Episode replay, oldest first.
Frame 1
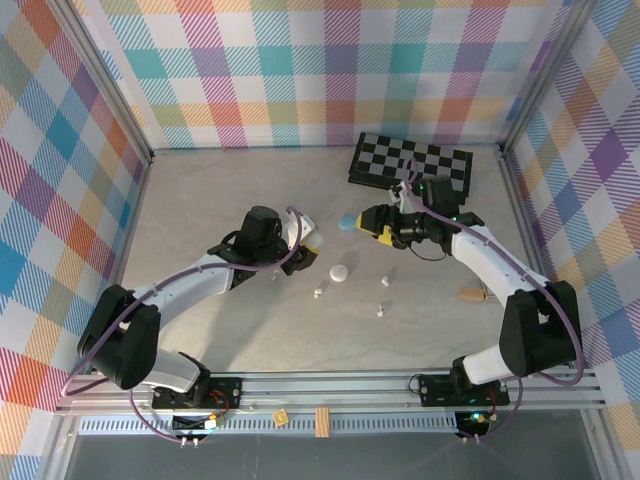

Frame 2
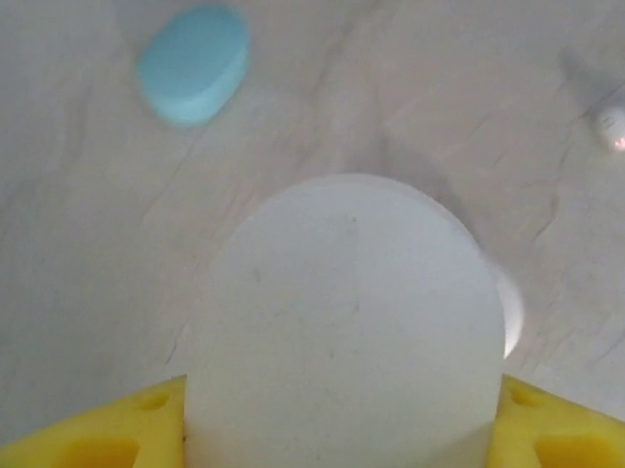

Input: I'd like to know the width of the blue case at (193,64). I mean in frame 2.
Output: Just about 6.0 centimetres.
